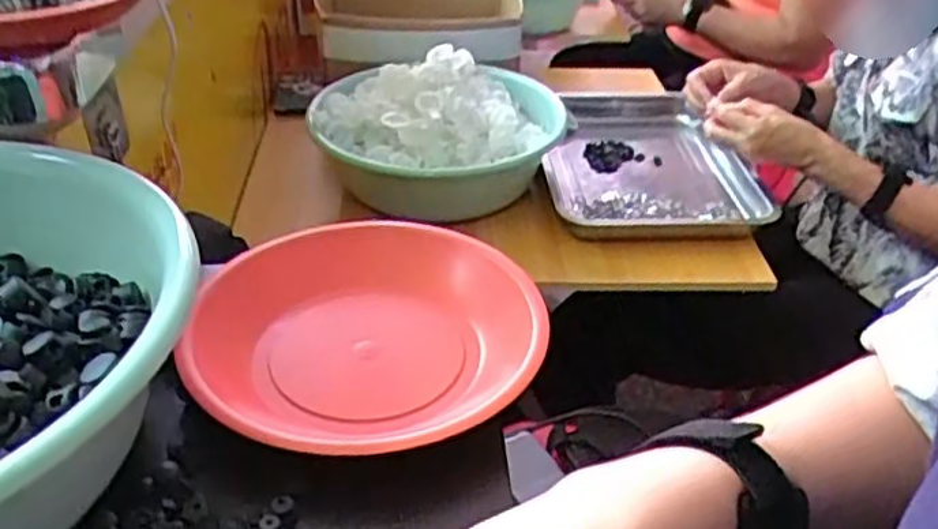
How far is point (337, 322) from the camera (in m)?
0.448
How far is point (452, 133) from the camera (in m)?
0.975
